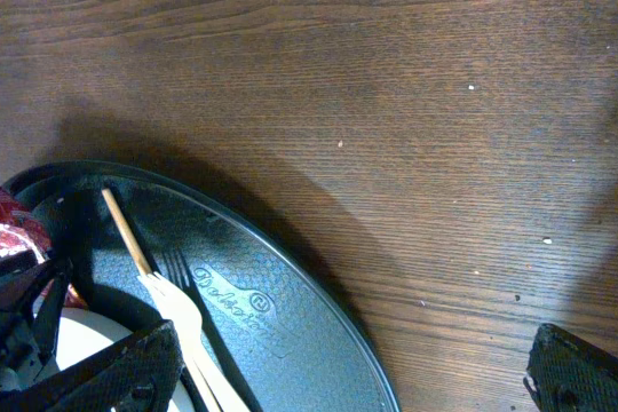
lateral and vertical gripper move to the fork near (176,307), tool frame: 5 in to the left / 4 in down
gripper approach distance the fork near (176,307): 5 in
